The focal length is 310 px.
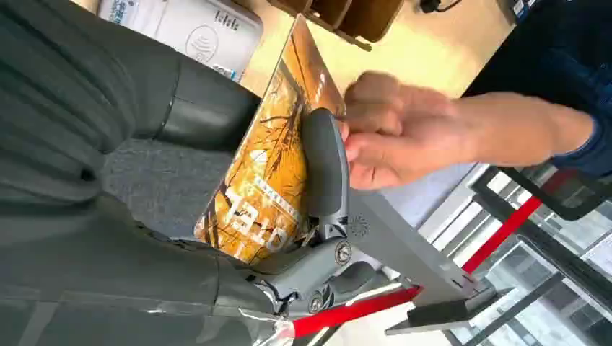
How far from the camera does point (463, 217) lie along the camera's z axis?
12.315ft

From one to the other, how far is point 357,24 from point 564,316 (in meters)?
3.94

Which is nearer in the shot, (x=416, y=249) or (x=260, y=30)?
(x=260, y=30)

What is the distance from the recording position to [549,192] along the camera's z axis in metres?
0.94

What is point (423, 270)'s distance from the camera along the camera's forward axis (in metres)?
1.14

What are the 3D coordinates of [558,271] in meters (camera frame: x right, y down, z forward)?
(2.331, 0.889, 2.852)

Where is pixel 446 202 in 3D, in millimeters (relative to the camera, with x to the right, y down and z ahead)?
(1524, 301, 3390)

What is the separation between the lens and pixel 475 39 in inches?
20.37

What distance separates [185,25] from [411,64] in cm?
34.0

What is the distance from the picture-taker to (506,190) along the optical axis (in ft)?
11.13

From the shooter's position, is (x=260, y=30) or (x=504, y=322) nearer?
(x=260, y=30)

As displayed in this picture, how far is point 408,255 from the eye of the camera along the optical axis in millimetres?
1189

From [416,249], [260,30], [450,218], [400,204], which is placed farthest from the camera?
[450,218]

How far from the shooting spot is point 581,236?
10.255ft

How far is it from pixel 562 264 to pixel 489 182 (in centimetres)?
97.3

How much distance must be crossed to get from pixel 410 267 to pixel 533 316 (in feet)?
9.58

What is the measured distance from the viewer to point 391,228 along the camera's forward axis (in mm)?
1255

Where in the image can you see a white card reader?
(187, 28)
